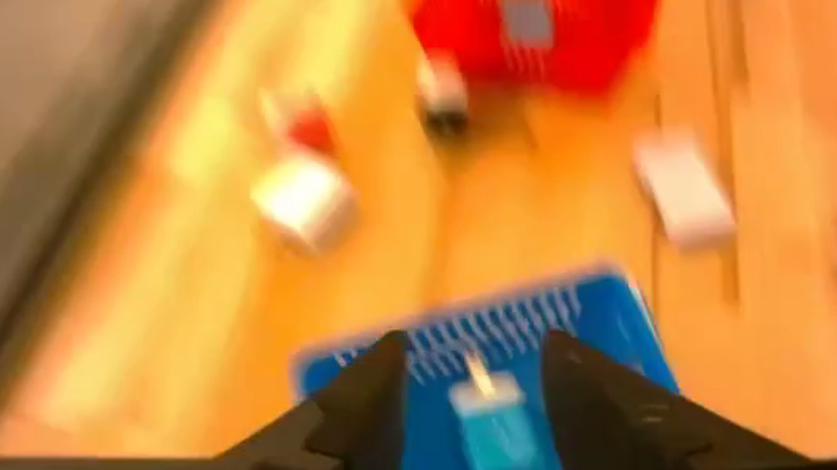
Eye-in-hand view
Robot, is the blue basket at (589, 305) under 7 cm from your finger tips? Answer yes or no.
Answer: No.
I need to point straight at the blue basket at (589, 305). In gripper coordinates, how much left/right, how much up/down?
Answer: In the gripper's frame, pointing the fingers straight at the blue basket at (589, 305) calls for a shift of 6.5 cm to the right and 4.7 cm down.
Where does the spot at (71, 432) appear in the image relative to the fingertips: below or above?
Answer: In the image, the spot at (71, 432) is below the fingertips.
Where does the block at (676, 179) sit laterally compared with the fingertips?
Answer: 13.3 cm to the right to line up with the block at (676, 179).
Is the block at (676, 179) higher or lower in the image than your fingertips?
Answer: The block at (676, 179) is higher in the image.
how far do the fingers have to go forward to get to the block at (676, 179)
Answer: 20.1 cm forward.
